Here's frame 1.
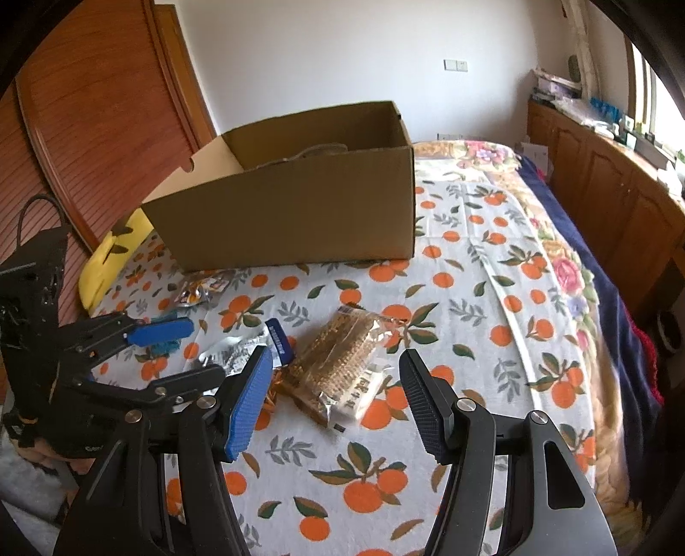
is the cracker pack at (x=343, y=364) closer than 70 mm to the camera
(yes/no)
No.
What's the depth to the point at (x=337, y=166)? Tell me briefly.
Roughly 194 mm from the viewpoint.
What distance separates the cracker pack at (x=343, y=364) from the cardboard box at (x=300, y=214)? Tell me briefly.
Somewhere around 139 mm.
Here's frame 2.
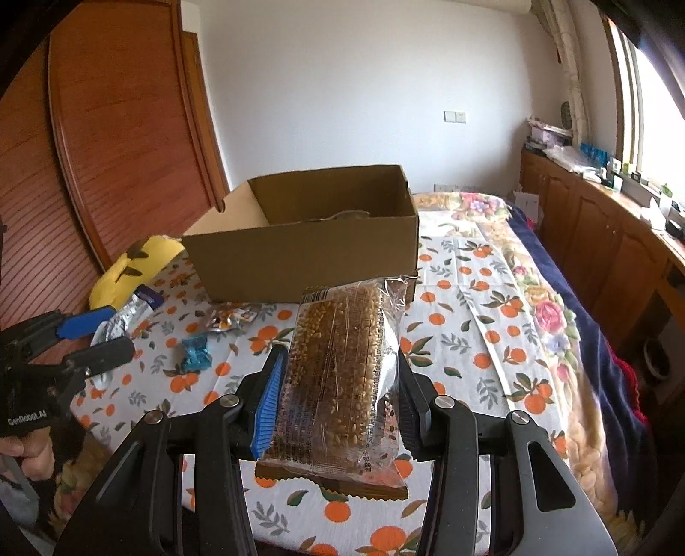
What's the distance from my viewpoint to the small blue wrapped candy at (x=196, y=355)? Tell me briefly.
Approximately 280 mm.
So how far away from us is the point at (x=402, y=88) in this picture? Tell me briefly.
That's 1469 mm.
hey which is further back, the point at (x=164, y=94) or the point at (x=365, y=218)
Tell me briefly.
the point at (x=164, y=94)
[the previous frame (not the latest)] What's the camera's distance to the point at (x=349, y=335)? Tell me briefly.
That's 187 mm.
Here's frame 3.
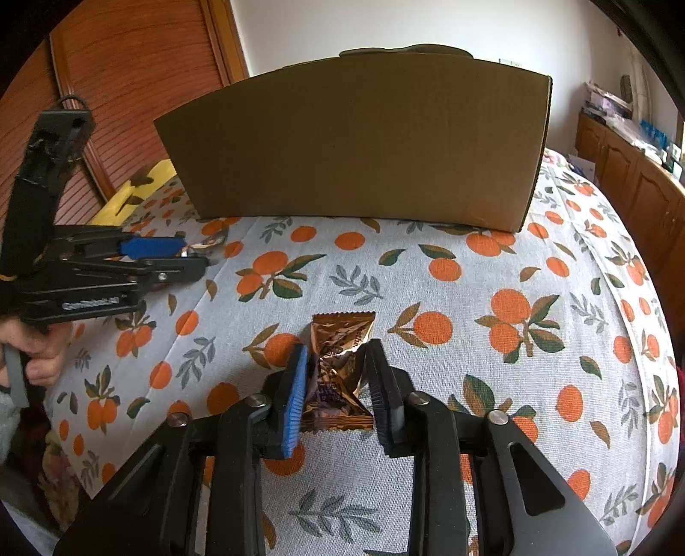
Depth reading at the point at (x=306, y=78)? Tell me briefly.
Maybe 119 mm.
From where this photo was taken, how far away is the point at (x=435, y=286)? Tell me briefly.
I'd say 147 mm.
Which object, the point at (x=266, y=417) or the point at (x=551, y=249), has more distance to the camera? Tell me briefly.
the point at (x=551, y=249)
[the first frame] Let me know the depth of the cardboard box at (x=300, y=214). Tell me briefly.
It's about 235 mm away.
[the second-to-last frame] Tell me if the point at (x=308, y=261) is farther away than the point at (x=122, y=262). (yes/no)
No.
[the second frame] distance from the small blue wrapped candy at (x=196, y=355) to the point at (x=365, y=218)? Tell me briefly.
They're about 252 mm apart.
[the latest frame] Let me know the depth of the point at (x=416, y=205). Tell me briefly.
I'd estimate 176 mm.
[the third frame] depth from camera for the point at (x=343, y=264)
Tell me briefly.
The camera is 171 mm from the point at (x=343, y=264).
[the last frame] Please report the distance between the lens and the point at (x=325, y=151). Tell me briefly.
160 mm, roughly.
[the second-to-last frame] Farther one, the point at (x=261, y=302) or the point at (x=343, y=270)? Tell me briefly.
That would be the point at (x=261, y=302).
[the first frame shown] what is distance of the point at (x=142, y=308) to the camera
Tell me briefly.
300 mm, roughly.
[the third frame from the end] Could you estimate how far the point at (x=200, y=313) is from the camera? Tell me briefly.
Maybe 272 mm.
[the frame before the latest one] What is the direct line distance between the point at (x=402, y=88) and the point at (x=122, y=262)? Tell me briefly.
Around 1949 mm.
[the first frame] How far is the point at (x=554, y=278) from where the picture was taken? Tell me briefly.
It's roughly 209 mm from the lens.
